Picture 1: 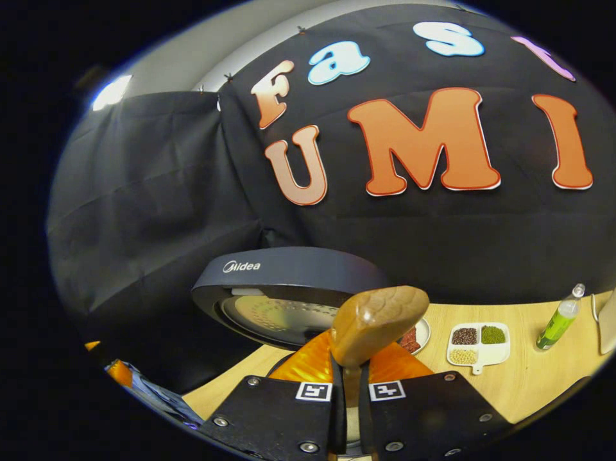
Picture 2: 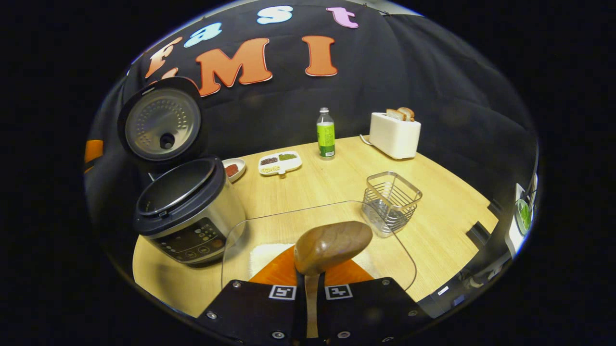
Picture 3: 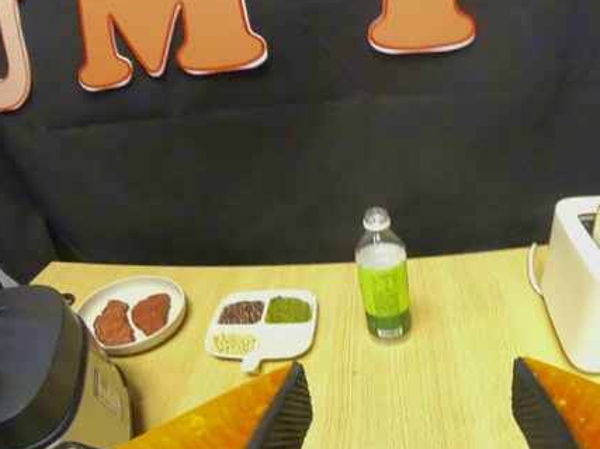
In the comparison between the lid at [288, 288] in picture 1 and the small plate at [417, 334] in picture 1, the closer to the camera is the lid.
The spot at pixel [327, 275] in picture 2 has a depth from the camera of 8.3 centimeters.
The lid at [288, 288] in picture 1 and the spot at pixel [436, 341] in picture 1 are 48.4 centimeters apart.
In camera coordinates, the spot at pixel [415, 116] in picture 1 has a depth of 39.3 centimeters.
